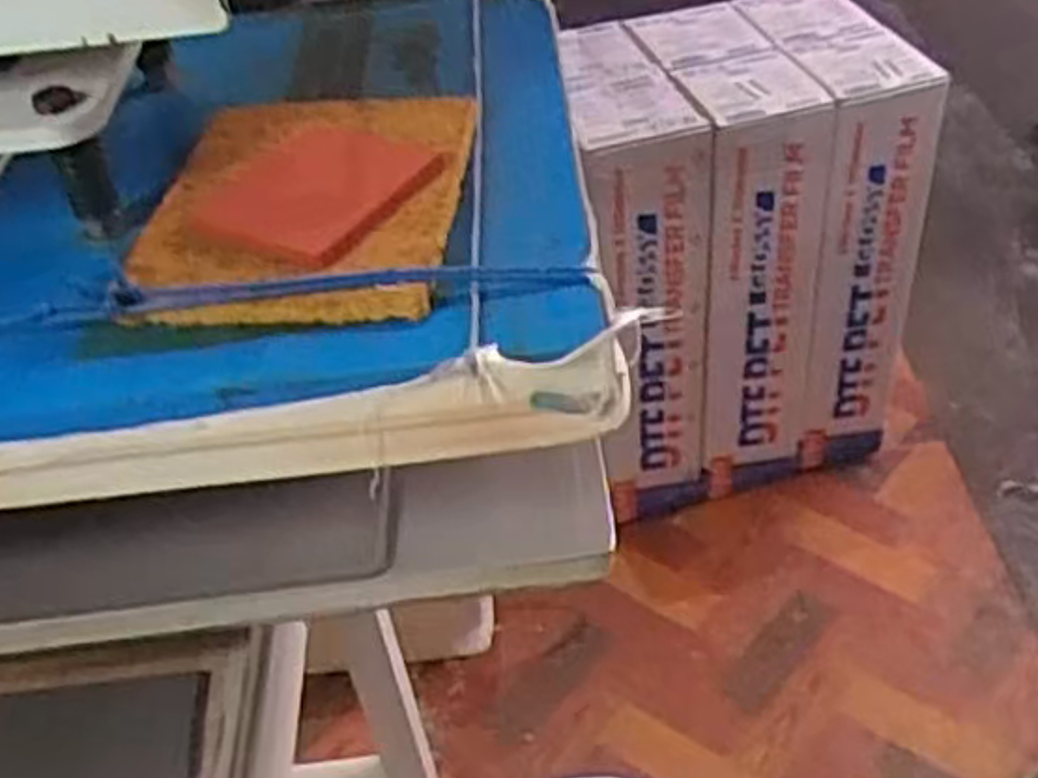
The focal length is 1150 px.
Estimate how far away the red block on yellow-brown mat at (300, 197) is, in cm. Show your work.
Edge pixels: (149, 217), (456, 215)
Real size ≈ 14.2 cm
Size in pixels = √((456 − 149)² + (217 − 215)²) = 307 px
Distance = focal length × real size ÷ size in pixels = 1150 × 14.2 ÷ 307 = 53.2 cm
